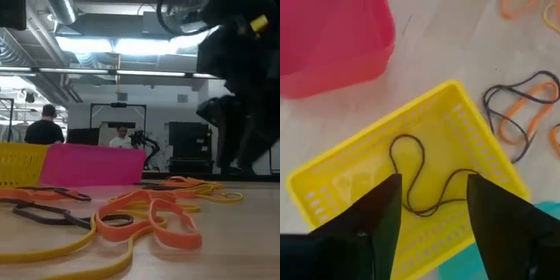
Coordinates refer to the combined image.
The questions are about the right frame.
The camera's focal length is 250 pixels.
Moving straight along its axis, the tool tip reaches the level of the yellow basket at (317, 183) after 3.6 in.
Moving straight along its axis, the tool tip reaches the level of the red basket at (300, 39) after 6.8 in.
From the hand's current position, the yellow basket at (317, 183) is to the left.
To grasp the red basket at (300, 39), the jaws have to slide left.
